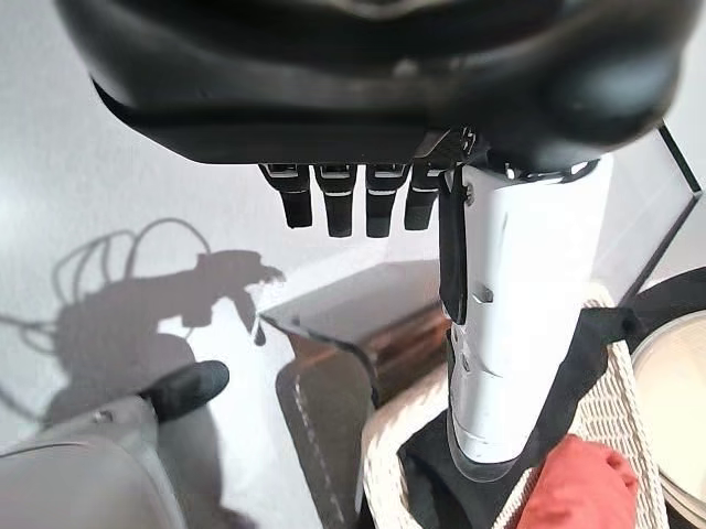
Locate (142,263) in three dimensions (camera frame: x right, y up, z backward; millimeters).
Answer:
(-296, -7, -488)

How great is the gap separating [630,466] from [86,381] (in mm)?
651

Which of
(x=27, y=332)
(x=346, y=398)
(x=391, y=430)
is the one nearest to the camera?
(x=391, y=430)

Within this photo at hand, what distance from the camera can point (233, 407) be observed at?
0.51 m

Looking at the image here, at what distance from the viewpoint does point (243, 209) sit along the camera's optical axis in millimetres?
564

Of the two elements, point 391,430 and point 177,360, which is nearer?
point 391,430

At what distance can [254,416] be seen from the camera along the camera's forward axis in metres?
0.52

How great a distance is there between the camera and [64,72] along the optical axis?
0.48 m

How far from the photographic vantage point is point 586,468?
37.8cm

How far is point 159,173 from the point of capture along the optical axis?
0.52 m

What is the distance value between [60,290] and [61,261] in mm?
36

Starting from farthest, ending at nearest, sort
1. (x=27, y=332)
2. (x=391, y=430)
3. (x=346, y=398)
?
(x=346, y=398) > (x=27, y=332) > (x=391, y=430)

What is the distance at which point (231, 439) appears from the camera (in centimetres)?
50.3

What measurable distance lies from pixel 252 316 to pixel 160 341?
0.12m

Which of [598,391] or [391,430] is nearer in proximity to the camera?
[391,430]

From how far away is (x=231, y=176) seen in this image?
1.847 ft

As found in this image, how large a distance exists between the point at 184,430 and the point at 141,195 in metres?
0.33

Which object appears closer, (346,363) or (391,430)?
(391,430)

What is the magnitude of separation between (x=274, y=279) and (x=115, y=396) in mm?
250

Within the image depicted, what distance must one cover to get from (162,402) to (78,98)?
1.390 ft

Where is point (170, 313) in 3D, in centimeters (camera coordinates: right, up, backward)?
(-26.2, -7.6, -49.4)

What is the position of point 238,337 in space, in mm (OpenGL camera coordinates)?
(-180, -118, -529)

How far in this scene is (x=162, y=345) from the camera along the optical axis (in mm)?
483
